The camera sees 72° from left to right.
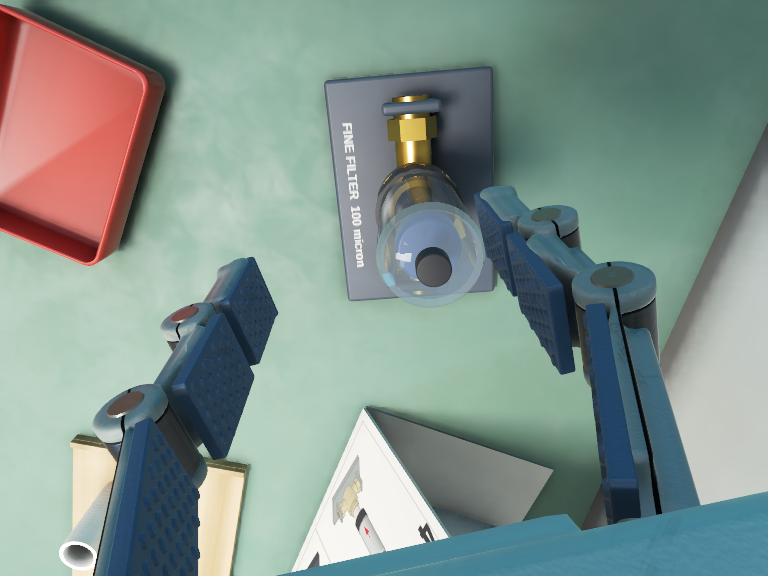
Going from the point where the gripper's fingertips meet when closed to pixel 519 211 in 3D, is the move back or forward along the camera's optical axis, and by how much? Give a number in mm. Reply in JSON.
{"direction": "back", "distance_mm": 18}

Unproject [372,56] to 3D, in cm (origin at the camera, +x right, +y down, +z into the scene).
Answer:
(-0.8, -16.5, 37.2)

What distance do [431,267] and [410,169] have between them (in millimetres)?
116

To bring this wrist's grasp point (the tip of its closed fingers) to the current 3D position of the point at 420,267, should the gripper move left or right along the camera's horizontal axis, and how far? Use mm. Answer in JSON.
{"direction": "right", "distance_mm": 20}

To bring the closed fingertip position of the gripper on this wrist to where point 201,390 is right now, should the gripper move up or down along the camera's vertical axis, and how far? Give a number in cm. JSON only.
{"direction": "down", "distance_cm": 2.8}

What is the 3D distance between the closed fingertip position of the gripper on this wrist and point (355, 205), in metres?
0.238

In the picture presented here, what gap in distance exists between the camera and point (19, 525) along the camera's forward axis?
0.530 meters

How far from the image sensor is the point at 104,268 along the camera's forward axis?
0.431 metres

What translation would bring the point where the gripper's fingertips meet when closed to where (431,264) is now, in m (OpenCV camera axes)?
(0.025, -0.007, 0.058)

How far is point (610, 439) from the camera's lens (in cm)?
7.3

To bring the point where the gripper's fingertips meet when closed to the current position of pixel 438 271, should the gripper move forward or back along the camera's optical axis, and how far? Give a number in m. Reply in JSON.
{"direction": "forward", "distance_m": 0.059}

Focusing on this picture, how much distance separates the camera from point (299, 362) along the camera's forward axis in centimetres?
46.1

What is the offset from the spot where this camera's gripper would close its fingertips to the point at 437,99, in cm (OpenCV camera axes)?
(3.9, -12.1, 17.4)

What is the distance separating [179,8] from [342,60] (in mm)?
117

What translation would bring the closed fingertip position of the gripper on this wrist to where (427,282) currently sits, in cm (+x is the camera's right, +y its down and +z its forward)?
(2.3, 0.1, 6.1)

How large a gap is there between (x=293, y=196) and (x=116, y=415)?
311 mm

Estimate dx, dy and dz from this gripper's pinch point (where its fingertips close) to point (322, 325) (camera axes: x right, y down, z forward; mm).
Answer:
(-49, 35, 277)

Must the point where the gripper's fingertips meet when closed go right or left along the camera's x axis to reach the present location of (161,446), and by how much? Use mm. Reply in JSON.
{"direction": "left", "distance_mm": 43}

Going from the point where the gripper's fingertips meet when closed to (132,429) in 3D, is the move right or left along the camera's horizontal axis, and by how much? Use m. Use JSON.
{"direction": "left", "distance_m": 0.049}

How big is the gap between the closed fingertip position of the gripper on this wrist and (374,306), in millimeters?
271
